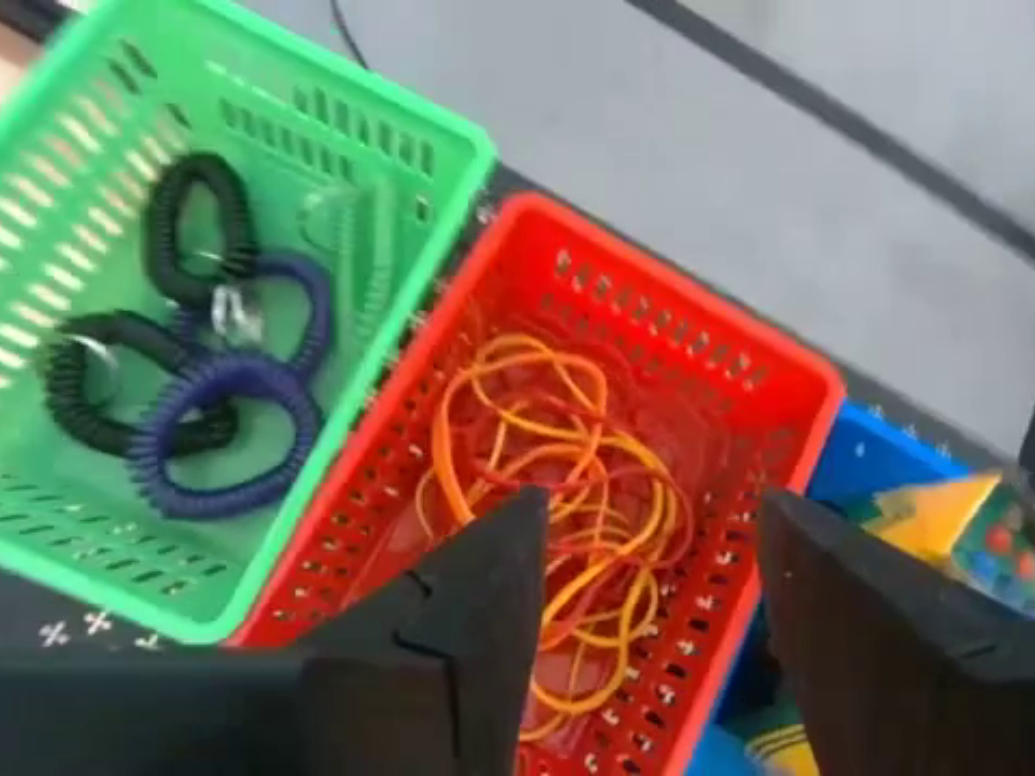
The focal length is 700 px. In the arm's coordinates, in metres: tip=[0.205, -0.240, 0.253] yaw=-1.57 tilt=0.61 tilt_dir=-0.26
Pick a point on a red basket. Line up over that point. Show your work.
Red basket: pixel (628, 434)
Spot straight below the gripper: (564, 532)
Error right in the picture ~ 0.020 m
Error up in the picture ~ 0.032 m
Picture right, in the arm's axes = (cos(yaw), sin(yaw)) = (cos(-1.57), sin(-1.57)) = (0.001, -1.000)
Picture up, in the arm's axes = (-sin(yaw), cos(yaw)) = (1.000, 0.001)
Move = error right * picture right + error up * picture up = 0.020 * (0.001, -1.000) + 0.032 * (1.000, 0.001) = (0.032, -0.020) m
Target = tip + move = (0.205, -0.240) + (0.032, -0.020) = (0.237, -0.260) m
Distance to move = sqrt(0.032**2 + (-0.020)**2) = 0.038 m
Lined up to begin with (within 0.02 m)? 0.038 >= 0.02, so no
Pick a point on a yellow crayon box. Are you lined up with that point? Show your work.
Yellow crayon box: pixel (973, 542)
Spot straight below the gripper: (564, 532)
Error right in the picture ~ 0.084 m
Error up in the picture ~ -0.004 m
Picture right, in the arm's axes = (cos(yaw), sin(yaw)) = (cos(-1.57), sin(-1.57)) = (0.001, -1.000)
Picture up, in the arm's axes = (-sin(yaw), cos(yaw)) = (1.000, 0.001)
Move = error right * picture right + error up * picture up = 0.084 * (0.001, -1.000) + (-0.004) * (1.000, 0.001) = (-0.004, -0.084) m
Target = tip + move = (0.205, -0.240) + (-0.004, -0.084) = (0.201, -0.324) m
Distance to move = sqrt((-0.004)**2 + (-0.084)**2) = 0.084 m
Lined up (within 0.02 m)? 0.084 >= 0.02, so no
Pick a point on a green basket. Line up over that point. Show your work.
Green basket: pixel (67, 240)
Spot straight below the gripper: (564, 532)
Error right in the picture ~ -0.150 m
Error up in the picture ~ 0.080 m
Picture right, in the arm's axes = (cos(yaw), sin(yaw)) = (cos(-1.57), sin(-1.57)) = (0.001, -1.000)
Picture up, in the arm's axes = (-sin(yaw), cos(yaw)) = (1.000, 0.001)
Move = error right * picture right + error up * picture up = -0.150 * (0.001, -1.000) + 0.080 * (1.000, 0.001) = (0.080, 0.150) m
Target = tip + move = (0.205, -0.240) + (0.080, 0.150) = (0.285, -0.090) m
Distance to move = sqrt(0.080**2 + 0.150**2) = 0.170 m
Lined up to begin with (within 0.02 m)? 0.170 >= 0.02, so no
